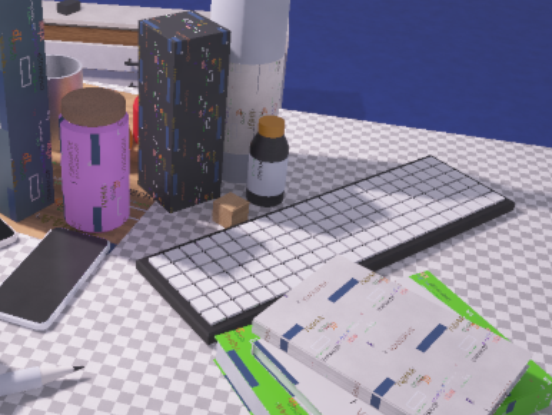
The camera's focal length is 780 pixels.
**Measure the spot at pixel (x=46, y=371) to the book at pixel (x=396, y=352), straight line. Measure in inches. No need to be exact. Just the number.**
11

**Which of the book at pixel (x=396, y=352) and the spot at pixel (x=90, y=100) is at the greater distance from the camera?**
spot at pixel (x=90, y=100)

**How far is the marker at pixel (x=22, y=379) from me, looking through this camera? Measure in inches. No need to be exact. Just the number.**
25

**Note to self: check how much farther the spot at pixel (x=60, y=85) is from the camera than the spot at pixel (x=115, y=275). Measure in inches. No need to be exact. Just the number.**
6

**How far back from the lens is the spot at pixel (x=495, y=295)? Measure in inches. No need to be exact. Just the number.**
32

